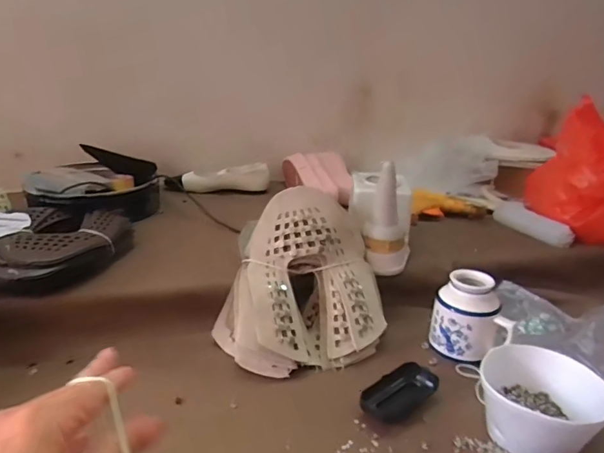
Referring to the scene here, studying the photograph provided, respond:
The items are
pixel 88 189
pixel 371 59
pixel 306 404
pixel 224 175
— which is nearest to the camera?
pixel 306 404

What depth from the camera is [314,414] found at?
573 millimetres

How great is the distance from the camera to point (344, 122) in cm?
137.3

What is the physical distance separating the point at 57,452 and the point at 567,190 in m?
0.97

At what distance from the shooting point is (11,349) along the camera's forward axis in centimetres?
63.1

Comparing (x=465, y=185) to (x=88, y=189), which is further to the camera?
(x=465, y=185)

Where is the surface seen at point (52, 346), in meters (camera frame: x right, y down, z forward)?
(-0.355, 0.170, 0.655)

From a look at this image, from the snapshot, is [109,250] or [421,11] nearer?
[109,250]

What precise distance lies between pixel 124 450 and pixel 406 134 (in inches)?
45.77

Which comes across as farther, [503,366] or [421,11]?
[421,11]

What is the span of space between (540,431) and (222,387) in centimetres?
36.4

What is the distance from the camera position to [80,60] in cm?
134.9

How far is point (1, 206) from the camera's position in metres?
0.78

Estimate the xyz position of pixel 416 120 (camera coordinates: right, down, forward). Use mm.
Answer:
(295, -273, 1254)

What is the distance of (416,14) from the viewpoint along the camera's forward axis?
3.727 ft

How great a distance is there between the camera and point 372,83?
1.28 meters

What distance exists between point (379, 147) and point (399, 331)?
724 millimetres

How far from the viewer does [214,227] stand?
0.87 meters

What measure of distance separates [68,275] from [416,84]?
0.93 m

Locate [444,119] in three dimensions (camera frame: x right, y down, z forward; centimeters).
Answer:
(35.1, -26.6, 120.3)

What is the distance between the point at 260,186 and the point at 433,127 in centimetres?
47.0

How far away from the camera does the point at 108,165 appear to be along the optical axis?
1034mm

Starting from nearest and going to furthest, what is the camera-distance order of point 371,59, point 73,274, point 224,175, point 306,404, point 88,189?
point 306,404 < point 73,274 < point 88,189 < point 224,175 < point 371,59
